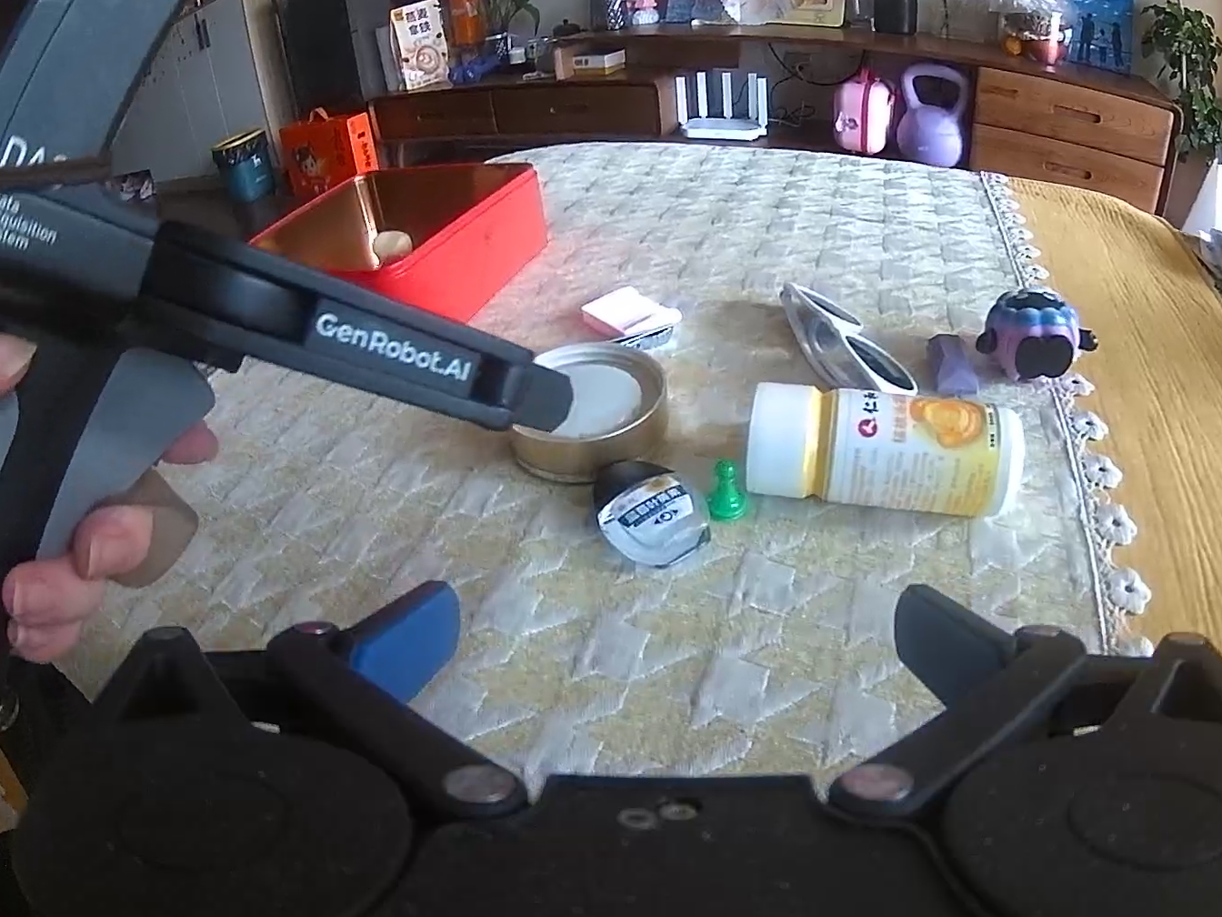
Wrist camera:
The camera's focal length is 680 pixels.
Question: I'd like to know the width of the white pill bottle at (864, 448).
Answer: Around 4.2 centimeters, I'd say.

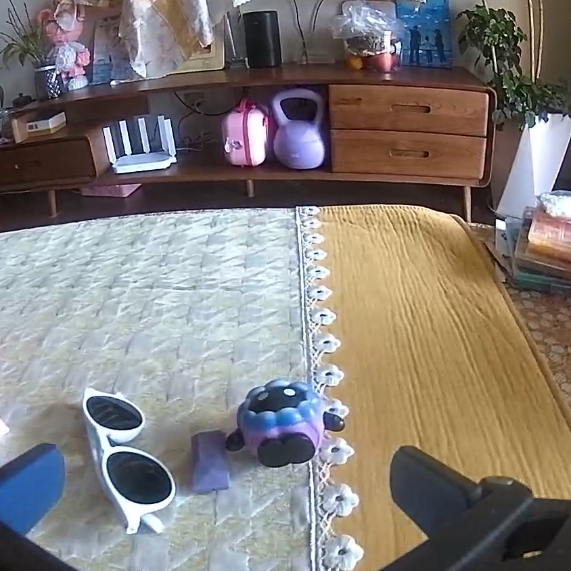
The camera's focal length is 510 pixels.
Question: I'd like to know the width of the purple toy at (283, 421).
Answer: Around 4.7 centimeters, I'd say.

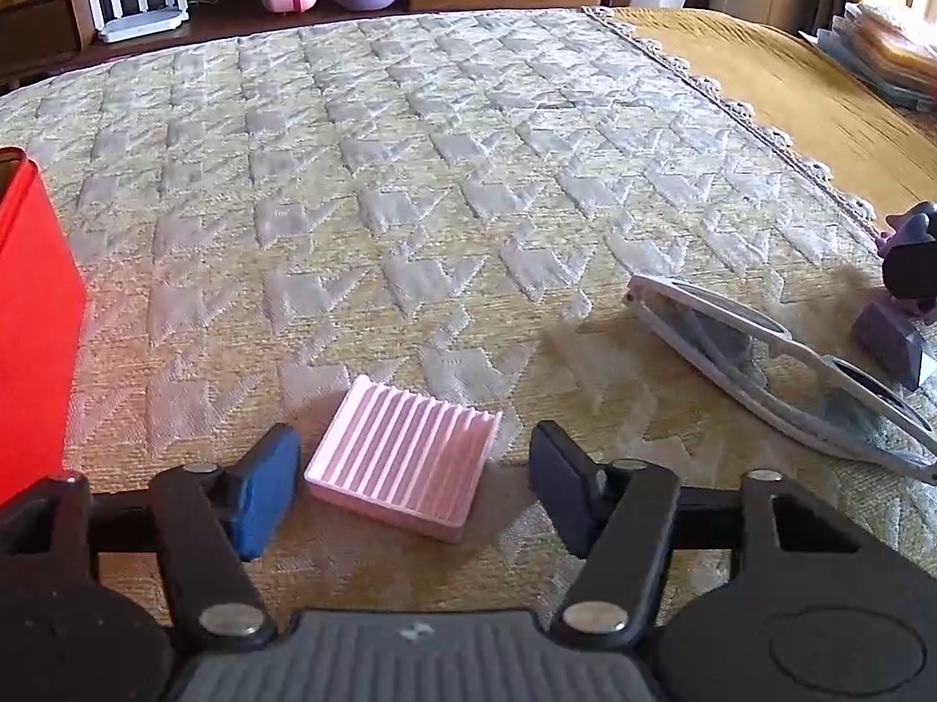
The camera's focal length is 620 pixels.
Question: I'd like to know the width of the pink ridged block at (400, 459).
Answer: Around 4.1 centimeters, I'd say.

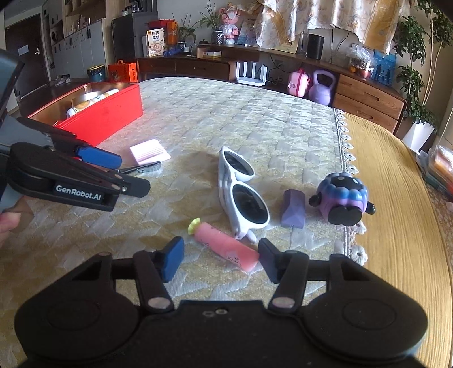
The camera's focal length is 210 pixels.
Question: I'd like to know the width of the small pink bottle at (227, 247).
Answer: Around 1.6 centimeters, I'd say.

